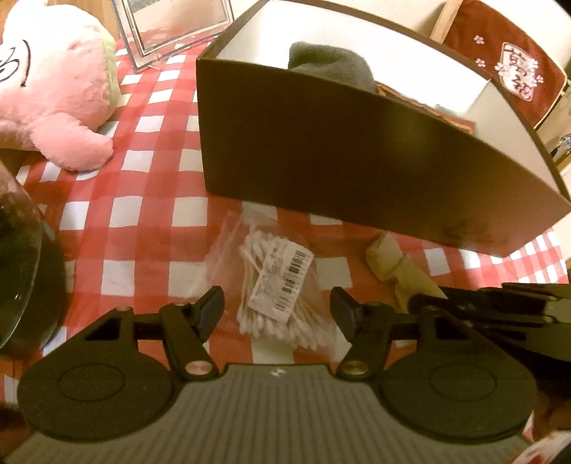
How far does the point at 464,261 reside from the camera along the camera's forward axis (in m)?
0.22

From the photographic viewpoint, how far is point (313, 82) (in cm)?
11.6

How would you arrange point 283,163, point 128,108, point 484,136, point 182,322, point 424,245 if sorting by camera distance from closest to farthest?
point 182,322 < point 283,163 < point 424,245 < point 128,108 < point 484,136

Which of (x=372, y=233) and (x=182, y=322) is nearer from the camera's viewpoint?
(x=182, y=322)

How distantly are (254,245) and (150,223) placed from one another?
8.6 cm

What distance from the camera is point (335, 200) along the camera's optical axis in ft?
0.65

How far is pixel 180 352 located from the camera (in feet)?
0.22

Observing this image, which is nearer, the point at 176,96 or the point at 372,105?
the point at 372,105

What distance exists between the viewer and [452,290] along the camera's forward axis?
173 mm

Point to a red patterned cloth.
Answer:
[510, 60]

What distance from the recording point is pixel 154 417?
1.57 inches

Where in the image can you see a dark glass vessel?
(21, 271)

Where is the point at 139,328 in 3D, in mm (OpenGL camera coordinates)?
(-50, -37, -83)

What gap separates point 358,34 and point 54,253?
397 mm

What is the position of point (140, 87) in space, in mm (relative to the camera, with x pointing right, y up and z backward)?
(-175, 178, -275)

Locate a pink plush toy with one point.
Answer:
[60, 93]

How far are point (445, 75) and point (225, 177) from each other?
0.35 meters

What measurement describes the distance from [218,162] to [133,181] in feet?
0.29

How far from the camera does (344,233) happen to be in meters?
0.21

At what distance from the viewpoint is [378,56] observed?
0.29 meters
